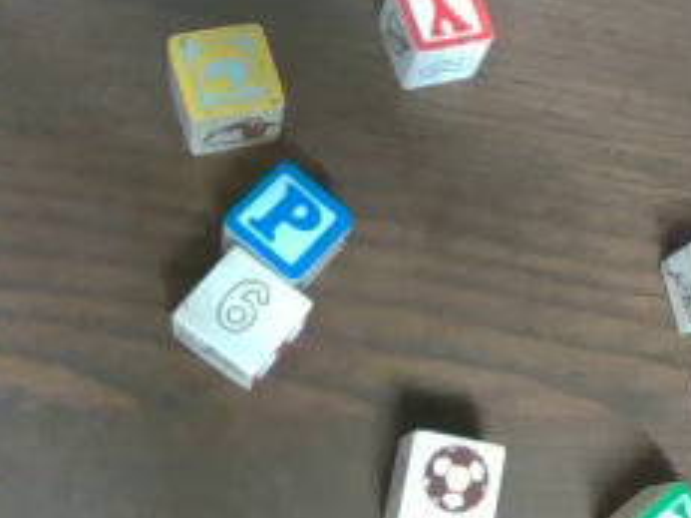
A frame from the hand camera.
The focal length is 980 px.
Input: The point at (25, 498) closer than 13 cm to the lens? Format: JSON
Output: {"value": false}
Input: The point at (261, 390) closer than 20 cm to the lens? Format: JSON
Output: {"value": false}
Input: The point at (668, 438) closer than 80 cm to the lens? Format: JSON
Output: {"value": true}
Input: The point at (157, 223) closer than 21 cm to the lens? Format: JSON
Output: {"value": false}
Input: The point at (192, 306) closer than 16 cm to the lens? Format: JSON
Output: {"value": false}
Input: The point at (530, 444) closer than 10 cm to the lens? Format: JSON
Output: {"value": false}
